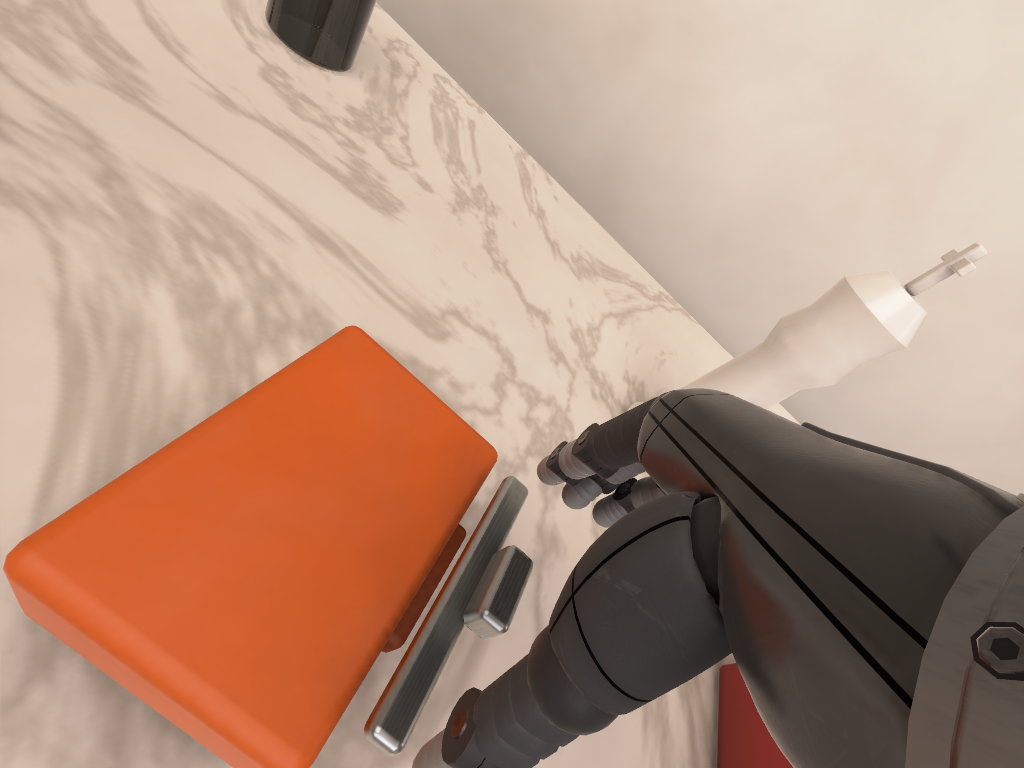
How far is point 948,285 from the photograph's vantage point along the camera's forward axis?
731 mm

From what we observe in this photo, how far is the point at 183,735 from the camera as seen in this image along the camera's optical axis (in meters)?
0.157

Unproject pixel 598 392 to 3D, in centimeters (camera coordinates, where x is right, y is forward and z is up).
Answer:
(7.9, 42.2, -0.8)

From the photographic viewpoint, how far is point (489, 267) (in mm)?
428

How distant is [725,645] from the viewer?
2.69 inches

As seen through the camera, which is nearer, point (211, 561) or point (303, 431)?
point (211, 561)

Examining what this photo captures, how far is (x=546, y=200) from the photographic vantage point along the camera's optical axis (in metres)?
0.593

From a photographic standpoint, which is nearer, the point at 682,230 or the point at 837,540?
the point at 837,540

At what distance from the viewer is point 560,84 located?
2.574ft

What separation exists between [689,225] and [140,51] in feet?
2.522

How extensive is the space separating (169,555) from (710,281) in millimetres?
905

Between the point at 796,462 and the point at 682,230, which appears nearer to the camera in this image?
the point at 796,462

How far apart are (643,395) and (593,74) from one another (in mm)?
598

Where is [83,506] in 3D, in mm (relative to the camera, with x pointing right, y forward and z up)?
(-108, 116, -31)

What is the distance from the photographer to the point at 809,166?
71.7 cm

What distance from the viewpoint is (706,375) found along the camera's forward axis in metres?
0.377

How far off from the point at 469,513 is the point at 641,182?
0.743 meters

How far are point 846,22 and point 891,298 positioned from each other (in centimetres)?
59.4

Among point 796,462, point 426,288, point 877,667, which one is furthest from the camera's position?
point 426,288

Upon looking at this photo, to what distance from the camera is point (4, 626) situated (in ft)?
0.481

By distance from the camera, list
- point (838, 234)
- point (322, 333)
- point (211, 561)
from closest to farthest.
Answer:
point (211, 561) → point (322, 333) → point (838, 234)

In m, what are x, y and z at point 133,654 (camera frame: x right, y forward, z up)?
(-0.089, 0.108, -0.063)

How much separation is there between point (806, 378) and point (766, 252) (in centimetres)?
58.3
